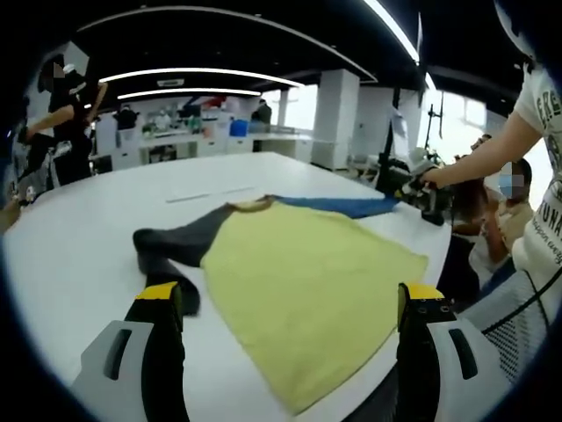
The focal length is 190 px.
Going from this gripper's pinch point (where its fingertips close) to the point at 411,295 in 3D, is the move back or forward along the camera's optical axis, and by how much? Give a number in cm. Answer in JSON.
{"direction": "back", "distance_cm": 4.6}

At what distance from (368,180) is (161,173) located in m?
2.545

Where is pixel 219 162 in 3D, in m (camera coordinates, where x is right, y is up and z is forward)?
(-0.360, 0.227, 0.896)

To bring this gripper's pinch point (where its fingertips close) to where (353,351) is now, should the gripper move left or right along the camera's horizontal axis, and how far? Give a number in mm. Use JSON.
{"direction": "right", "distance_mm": 77}

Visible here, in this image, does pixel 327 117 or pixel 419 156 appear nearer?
pixel 419 156

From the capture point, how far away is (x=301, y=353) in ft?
0.511

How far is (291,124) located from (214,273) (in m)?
5.718

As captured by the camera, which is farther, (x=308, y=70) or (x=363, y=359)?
(x=308, y=70)

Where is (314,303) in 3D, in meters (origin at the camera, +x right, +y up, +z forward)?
(0.035, -0.130, 0.224)

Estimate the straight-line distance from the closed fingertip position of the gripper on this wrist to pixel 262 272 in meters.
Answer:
0.157

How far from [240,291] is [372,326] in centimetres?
18.5

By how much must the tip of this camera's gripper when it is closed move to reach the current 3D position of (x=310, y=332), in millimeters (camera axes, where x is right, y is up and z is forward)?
(28, -98, 58)

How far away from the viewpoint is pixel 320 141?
3.679 meters

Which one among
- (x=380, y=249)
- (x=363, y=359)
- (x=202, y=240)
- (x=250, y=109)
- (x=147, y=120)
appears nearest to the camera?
(x=363, y=359)

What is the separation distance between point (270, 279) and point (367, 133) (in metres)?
5.295

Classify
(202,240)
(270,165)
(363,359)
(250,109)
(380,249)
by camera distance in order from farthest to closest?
1. (250,109)
2. (270,165)
3. (380,249)
4. (202,240)
5. (363,359)

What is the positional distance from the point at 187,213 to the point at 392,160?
80.4cm

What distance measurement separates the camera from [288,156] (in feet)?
10.474

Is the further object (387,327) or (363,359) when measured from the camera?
(387,327)

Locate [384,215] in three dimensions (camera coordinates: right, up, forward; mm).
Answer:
(283, -28, 504)

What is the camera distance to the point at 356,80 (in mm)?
3805

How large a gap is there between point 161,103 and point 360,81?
6094 millimetres

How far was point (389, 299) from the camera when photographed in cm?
22.8

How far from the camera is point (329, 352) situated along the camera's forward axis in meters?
0.158

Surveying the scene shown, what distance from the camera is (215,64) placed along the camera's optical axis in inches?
141.91

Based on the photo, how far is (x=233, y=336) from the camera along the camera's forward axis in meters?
0.168

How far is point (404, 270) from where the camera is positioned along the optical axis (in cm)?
28.7
